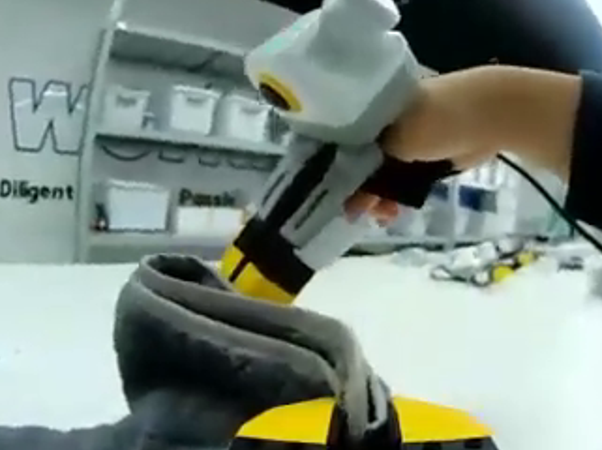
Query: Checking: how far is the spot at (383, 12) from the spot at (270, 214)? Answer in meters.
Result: roughly 0.13m
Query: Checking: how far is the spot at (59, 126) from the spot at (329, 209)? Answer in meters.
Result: roughly 2.62m
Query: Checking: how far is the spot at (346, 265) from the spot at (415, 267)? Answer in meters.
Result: roughly 0.23m
